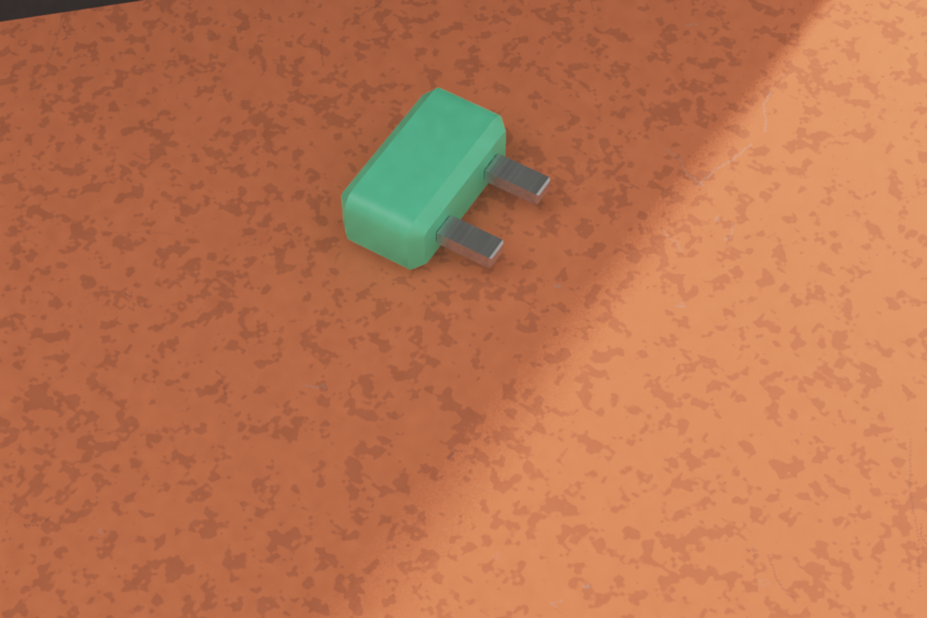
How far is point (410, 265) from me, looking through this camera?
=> Roughly 0.451 m.
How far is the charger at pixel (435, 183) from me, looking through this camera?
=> Roughly 0.447 m.
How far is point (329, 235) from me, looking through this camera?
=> Roughly 0.461 m.
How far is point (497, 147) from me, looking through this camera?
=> Roughly 0.461 m.
